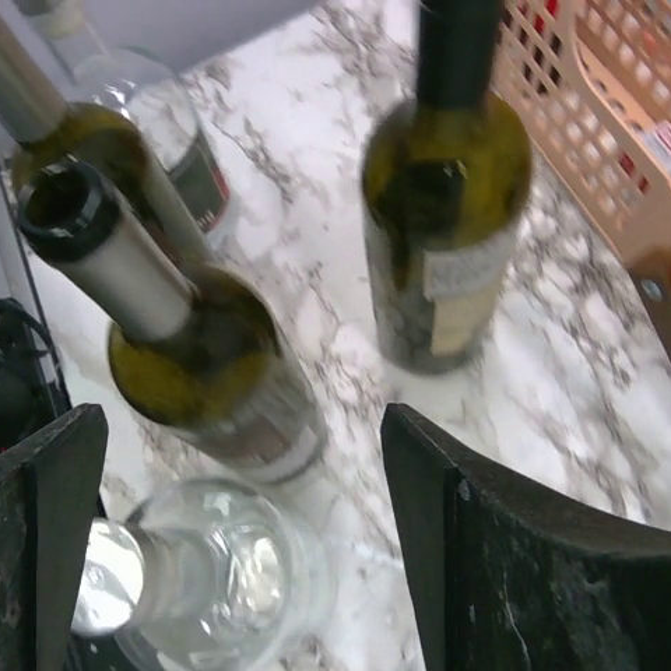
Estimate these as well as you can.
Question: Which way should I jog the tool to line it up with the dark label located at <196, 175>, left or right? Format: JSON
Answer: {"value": "left"}

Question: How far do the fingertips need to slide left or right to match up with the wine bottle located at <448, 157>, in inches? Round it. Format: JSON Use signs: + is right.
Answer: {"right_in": 3}

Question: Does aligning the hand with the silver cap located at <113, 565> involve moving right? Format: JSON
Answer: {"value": false}

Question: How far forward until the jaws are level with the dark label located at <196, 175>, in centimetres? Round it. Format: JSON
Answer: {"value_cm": 27}

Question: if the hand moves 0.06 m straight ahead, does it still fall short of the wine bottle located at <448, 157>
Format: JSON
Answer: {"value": true}

